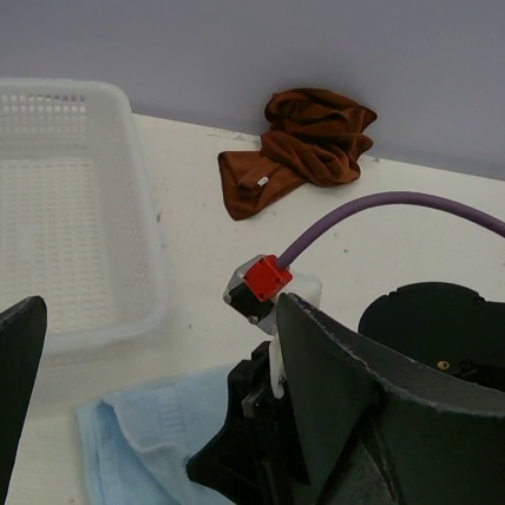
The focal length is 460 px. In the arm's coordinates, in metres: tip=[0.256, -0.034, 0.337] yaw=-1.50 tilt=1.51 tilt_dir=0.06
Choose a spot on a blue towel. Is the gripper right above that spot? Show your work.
Blue towel: at (142, 433)
Where the gripper would land: (115, 482)
Gap right in the picture ≈ 0.021 m
Gap up in the picture ≈ 0.040 m
Picture right, in the arm's axes = (cos(yaw), sin(yaw)) = (cos(-1.50), sin(-1.50)) = (0.071, -0.997)
Picture up, in the arm's axes = (-sin(yaw), cos(yaw)) = (0.997, 0.071)
Move = gap right * picture right + gap up * picture up = 0.021 * (0.071, -0.997) + 0.040 * (0.997, 0.071) = (0.041, -0.018) m
Target = tip + move = (0.256, -0.034) + (0.041, -0.018) = (0.297, -0.052) m
Length of the move = sqrt(0.041^2 + (-0.018)^2) = 0.045 m
Lined up (within 0.02 m)? 0.045 >= 0.02, so no
